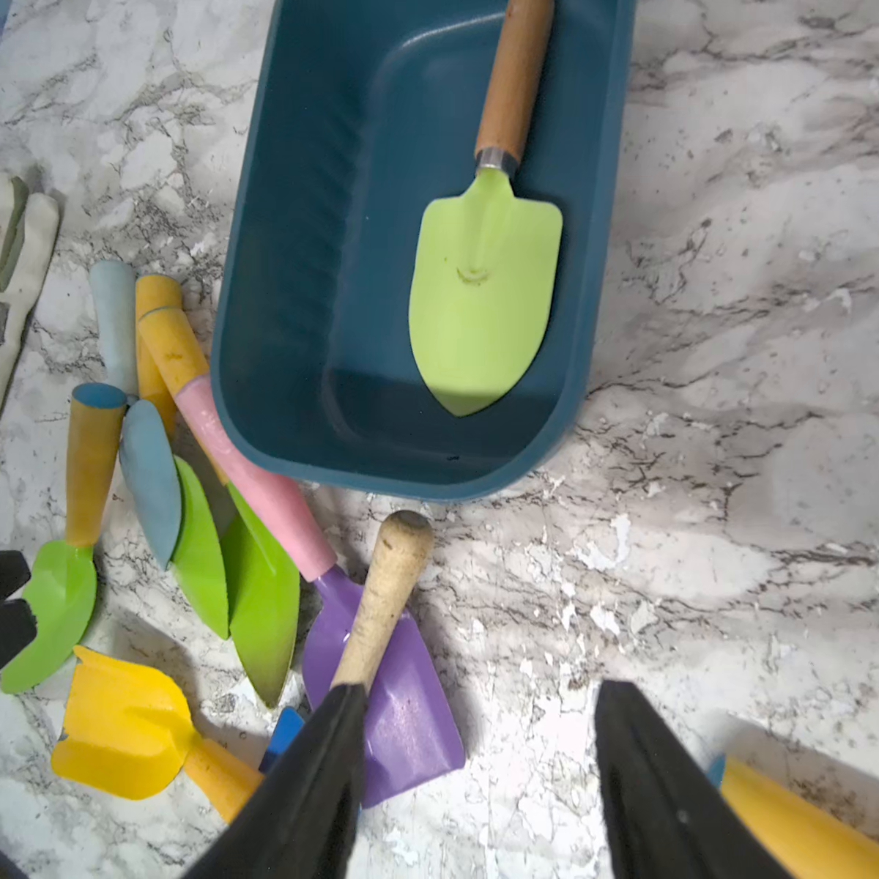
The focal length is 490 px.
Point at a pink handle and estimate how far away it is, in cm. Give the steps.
Position in the image: (271, 492)
Edge pixels: (185, 384), (329, 568)
Size in pixels = sqrt((329 - 185)^2 + (568 - 384)^2) = 234 px
True size ≈ 10.0 cm
Distance = focal length * true size / size in pixels = 490 * 10.0 / 234 = 20.9 cm
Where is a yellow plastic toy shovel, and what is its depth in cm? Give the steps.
Position in the image: (491, 236)
Edge pixels: (440, 198), (561, 216)
Size in pixels = sqrt((561 - 440)^2 + (216 - 198)^2) = 122 px
True size ≈ 5.9 cm
Distance = focal length * true size / size in pixels = 490 * 5.9 / 122 = 23.7 cm
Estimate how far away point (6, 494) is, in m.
0.37
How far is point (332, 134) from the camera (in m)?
0.26
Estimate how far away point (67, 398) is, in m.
0.36
